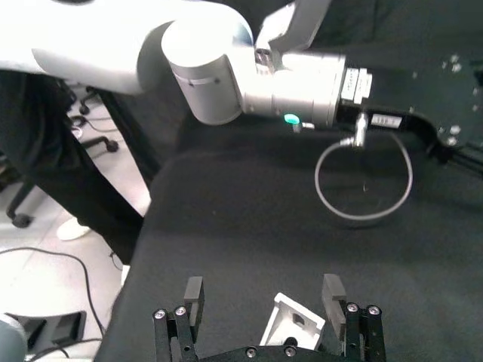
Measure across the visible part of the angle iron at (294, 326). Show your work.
Physical size ≈ 3.5 cm
Edge pixels: (269, 318), (320, 335)
Size in pixels = sqrt((320 - 269)^2 + (335 - 318)^2) = 54 px
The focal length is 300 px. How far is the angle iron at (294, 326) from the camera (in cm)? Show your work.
Depth = focal length * physical size / size in pixels = 300 * 3.5 / 54 = 19.4 cm
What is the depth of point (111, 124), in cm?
167.8
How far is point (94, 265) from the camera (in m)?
1.120
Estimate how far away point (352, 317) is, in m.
0.129
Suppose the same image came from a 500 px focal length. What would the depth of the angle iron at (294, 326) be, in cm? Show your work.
Depth = focal length * physical size / size in pixels = 500 * 3.5 / 54 = 32.4 cm
